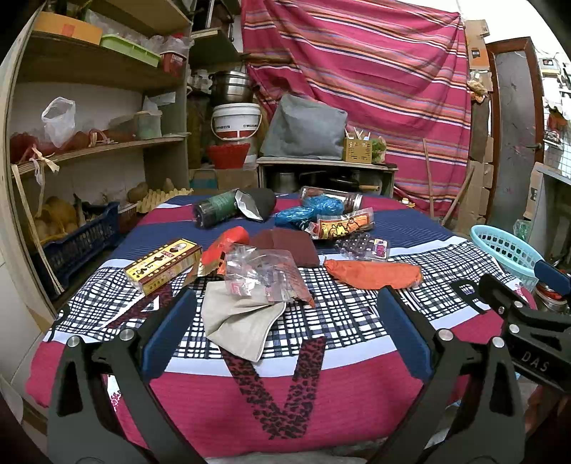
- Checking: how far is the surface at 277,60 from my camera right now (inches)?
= 46.7
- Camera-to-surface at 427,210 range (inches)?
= 60.5
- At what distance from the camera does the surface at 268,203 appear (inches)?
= 18.8
